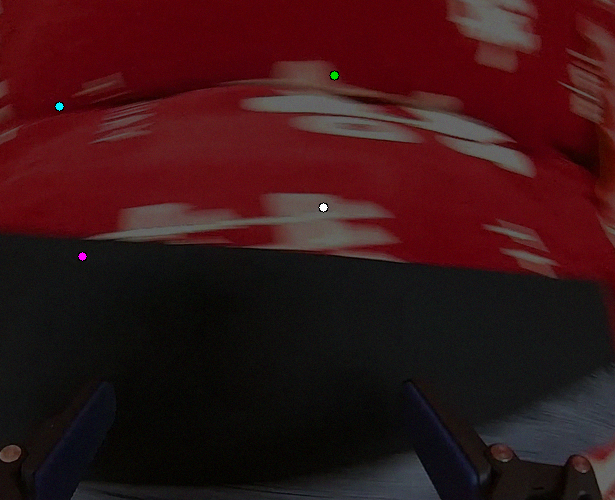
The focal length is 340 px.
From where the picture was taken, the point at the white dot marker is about 254 mm away.
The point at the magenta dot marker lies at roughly 168 mm from the camera.
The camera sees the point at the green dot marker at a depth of 386 mm.
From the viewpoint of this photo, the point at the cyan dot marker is 334 mm away.
